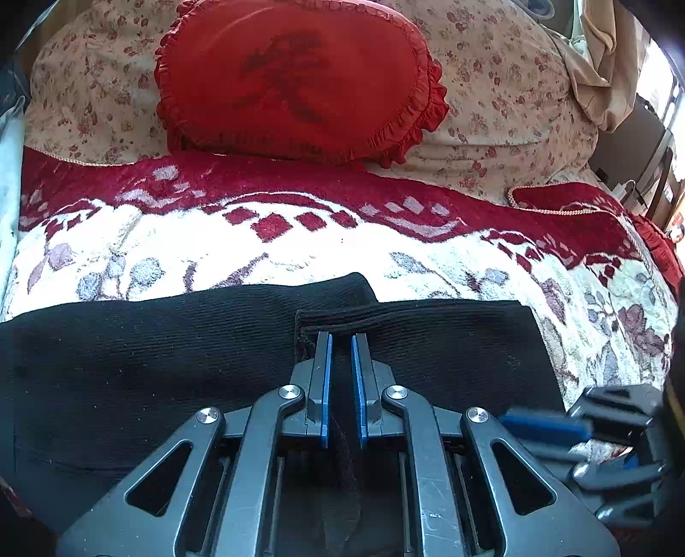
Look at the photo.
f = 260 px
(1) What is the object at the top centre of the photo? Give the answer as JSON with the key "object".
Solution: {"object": "red cushion"}
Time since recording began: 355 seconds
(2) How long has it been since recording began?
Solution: 355 seconds
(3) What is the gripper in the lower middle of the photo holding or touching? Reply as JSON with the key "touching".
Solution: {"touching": "black fabric garment"}
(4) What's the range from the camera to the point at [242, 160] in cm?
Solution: The point at [242, 160] sits about 26.8 centimetres away.
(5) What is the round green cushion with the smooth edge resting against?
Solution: The cushion is actually red with a frilled edge, and it rests against floral-patterned fabric.
